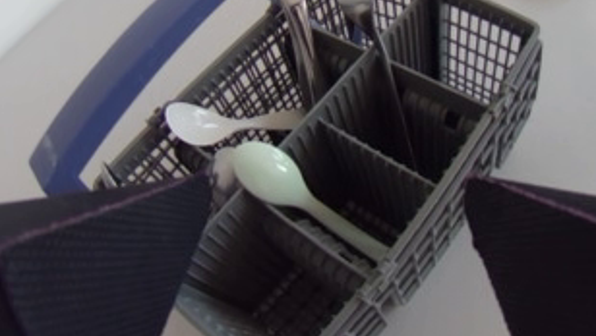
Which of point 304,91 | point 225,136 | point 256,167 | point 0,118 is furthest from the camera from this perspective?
point 0,118

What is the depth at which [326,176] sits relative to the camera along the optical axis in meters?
0.25

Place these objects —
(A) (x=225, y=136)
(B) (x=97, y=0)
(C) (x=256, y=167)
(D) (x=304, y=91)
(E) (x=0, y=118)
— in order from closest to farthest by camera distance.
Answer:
1. (C) (x=256, y=167)
2. (A) (x=225, y=136)
3. (D) (x=304, y=91)
4. (E) (x=0, y=118)
5. (B) (x=97, y=0)

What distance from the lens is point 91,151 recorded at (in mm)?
122

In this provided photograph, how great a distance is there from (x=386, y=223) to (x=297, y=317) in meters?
0.09

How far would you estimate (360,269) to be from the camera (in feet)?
0.60

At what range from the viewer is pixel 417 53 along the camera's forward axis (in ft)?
0.85

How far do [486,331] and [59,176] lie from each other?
248 mm

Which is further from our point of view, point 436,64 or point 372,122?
point 436,64

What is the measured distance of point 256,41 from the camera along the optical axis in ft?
0.85

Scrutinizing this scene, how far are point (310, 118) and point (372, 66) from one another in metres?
0.05

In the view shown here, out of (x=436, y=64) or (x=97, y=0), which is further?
(x=97, y=0)

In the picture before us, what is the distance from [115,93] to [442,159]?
192 millimetres

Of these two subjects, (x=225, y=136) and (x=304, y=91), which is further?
(x=304, y=91)

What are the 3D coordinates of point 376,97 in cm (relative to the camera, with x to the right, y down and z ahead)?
(4.5, -4.0, 24.4)

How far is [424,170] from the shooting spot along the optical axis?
0.27 meters

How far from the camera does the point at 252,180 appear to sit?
19.9 cm

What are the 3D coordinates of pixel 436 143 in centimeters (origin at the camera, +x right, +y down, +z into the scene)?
(7.9, -1.2, 24.4)

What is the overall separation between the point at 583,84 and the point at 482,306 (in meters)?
0.20

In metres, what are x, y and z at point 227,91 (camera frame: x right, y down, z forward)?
(-0.045, -0.047, 0.270)

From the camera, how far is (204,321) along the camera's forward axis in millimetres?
179

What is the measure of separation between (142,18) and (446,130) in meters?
0.17

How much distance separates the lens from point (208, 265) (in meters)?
0.21
